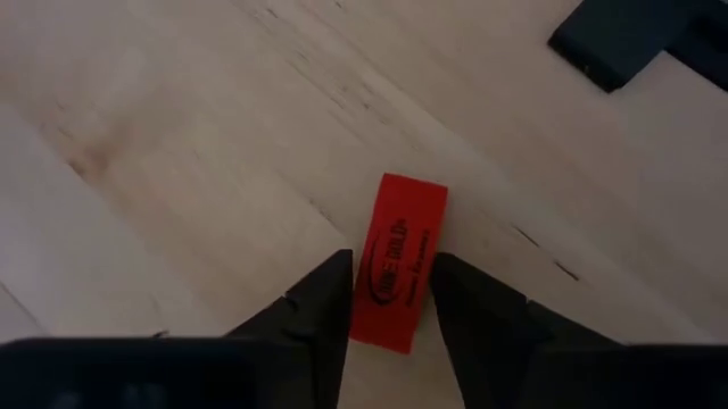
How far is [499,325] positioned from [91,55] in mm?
151

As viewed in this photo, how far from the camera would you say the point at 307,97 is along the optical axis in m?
0.116

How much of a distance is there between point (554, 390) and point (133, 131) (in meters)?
0.135

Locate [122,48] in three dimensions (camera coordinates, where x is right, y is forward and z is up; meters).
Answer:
(-0.083, 0.123, 0.054)

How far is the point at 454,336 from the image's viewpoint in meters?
0.090

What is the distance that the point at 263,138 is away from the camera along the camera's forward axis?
0.382 ft

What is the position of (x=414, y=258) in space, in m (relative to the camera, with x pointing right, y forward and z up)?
(0.013, 0.100, -0.013)

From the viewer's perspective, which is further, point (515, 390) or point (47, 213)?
point (47, 213)

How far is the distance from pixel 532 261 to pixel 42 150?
164 mm

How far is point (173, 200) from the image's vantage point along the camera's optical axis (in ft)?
0.388

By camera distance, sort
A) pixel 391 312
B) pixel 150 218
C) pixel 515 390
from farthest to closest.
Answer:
pixel 150 218
pixel 391 312
pixel 515 390

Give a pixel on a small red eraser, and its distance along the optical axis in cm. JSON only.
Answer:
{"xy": [397, 260], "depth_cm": 10.0}

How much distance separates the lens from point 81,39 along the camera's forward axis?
0.410ft

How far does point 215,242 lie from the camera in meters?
0.117

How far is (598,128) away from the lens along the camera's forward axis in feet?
0.350

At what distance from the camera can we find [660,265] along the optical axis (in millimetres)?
103

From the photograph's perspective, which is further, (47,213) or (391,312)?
(47,213)

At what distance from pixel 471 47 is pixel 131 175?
0.116 metres
